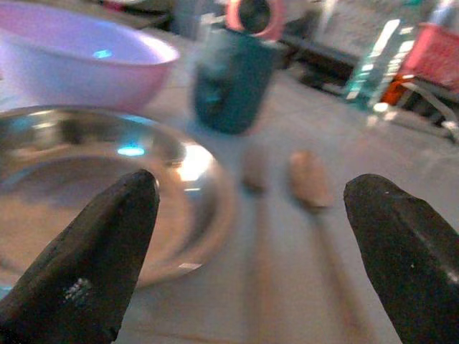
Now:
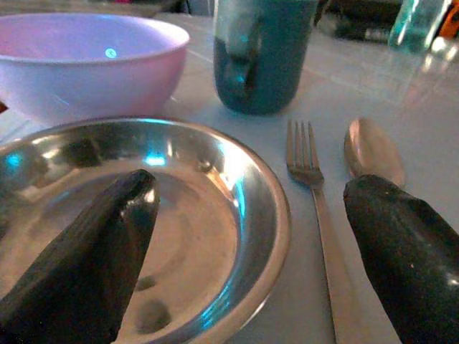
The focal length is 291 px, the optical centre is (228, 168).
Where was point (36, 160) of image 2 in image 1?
[29, 129]
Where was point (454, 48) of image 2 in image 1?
[394, 113]
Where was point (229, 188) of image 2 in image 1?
[190, 182]
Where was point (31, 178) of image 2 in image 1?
[21, 143]
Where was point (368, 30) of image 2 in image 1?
[326, 82]
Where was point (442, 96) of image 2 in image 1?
[374, 147]
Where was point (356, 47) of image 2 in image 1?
[315, 95]
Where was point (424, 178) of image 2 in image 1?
hidden
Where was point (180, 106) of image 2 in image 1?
[157, 112]
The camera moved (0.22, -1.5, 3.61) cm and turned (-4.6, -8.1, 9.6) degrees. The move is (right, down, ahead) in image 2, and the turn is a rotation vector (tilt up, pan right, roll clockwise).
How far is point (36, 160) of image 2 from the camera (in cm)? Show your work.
Same point in image 1: (29, 129)
Lens distortion: small
With the camera's turn undone = (29, 129) rotated by (4.6, 8.1, -9.6) degrees = (78, 137)
Disparity in x = 78 - 36 = 42 px
Pixels from centre = 78 - 228 = -150 px
Depth = (focal length * move right - pixels from centre * move ahead) / disparity = (291 * 0.22 - (-150) * 3.61) / 42 = (64.02 - (-541.5)) / 42 = 605.52 / 42 = 14.4 cm
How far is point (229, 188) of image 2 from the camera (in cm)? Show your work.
Same point in image 1: (190, 182)
Lens distortion: small
With the camera's turn undone = (190, 182) rotated by (4.6, 8.1, -9.6) degrees = (232, 161)
Disparity in y = 161 - 188 = -27 px
Pixels from centre = 161 - 168 = -7 px
Depth = (focal length * move down - pixels from centre * move ahead) / disparity = (291 * (-1.5) - (-7) * 3.61) / (-27) = (-436.5 - (-25.27)) / (-27) = -411.23 / (-27) = 15.2 cm
